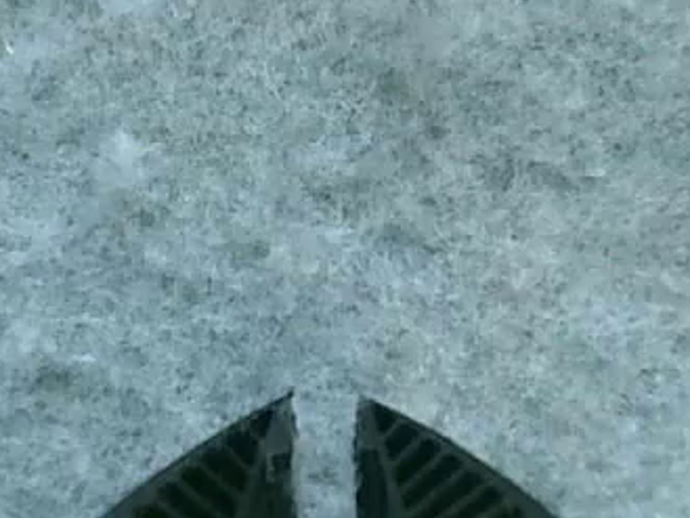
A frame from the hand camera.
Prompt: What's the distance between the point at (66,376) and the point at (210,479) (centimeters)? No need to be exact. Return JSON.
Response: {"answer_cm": 4}

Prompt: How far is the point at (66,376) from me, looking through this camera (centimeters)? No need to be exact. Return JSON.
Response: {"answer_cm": 14}

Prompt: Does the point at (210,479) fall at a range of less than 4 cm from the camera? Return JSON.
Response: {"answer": false}

